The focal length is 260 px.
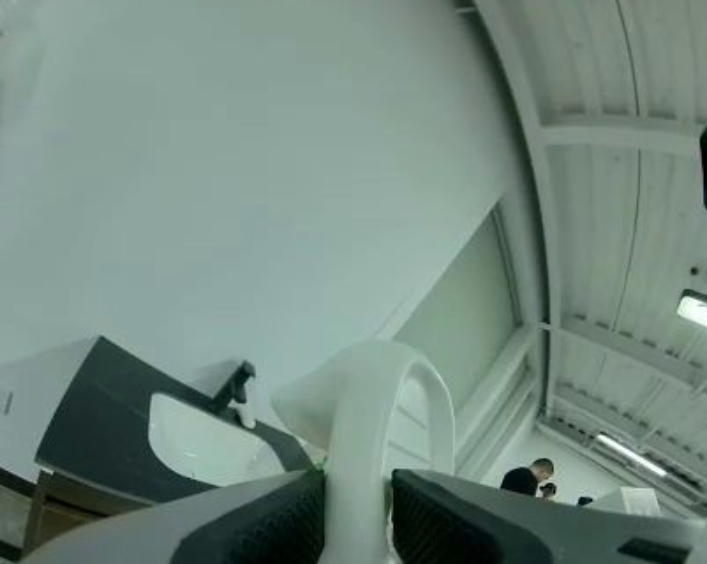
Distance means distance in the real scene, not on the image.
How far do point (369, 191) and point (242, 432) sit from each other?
887mm

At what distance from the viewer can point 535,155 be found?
52.03 inches

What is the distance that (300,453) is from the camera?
0.789 meters

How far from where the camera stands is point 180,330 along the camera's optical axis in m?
0.649

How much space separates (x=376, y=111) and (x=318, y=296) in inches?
26.33

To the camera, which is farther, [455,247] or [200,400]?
[455,247]

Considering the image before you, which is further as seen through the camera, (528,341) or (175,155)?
(528,341)

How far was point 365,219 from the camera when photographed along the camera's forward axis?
0.938 m

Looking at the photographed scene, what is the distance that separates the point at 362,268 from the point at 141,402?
776 millimetres

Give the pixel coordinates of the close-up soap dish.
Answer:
(364, 492)

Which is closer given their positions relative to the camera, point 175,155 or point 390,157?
point 175,155

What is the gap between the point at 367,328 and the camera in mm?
1029

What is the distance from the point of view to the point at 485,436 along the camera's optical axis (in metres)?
2.502

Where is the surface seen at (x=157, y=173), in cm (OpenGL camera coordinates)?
(-46.8, 28.5, -56.7)

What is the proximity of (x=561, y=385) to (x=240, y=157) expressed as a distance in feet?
14.145

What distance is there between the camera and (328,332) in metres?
0.930

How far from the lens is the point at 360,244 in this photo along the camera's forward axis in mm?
944

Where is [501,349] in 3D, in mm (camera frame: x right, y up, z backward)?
(1401, -592, -2253)
